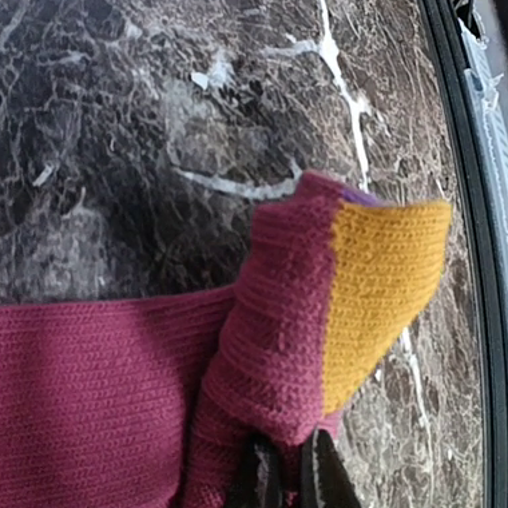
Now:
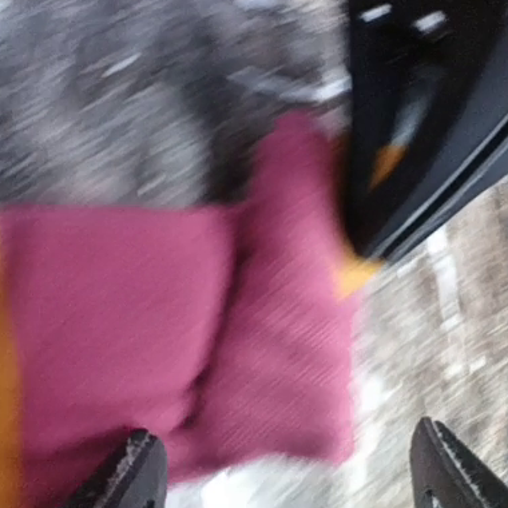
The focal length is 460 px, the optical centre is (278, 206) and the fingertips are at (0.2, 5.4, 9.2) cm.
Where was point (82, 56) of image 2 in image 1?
out of view
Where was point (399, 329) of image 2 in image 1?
[377, 438]
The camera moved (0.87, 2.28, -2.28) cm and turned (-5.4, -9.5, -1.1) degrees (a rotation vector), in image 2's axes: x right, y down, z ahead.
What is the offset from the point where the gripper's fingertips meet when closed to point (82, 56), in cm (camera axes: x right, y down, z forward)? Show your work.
Match in image 1: out of view, so can't triangulate
Depth by eye: about 11.1 cm
Right of the camera: about -5.3 cm
Down from the camera: about -4.0 cm
From the fingertips = (right, down, depth) - fingertips = (-5.3, -4.0, 11.1) - (0.2, 5.4, 9.2) = (-5.5, -9.4, 1.9) cm
Between the fingers? no
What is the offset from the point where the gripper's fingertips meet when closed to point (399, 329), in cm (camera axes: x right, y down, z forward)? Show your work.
Match in image 1: (377, 438)
Lens distortion: too large to triangulate
Depth by eye: about 16.4 cm
Right of the camera: about 4.5 cm
Down from the camera: about 4.6 cm
From the fingertips = (right, down, depth) - fingertips = (4.5, 4.6, 16.4) - (0.2, 5.4, 9.2) = (4.3, -0.8, 7.2) cm
Between the fingers? no
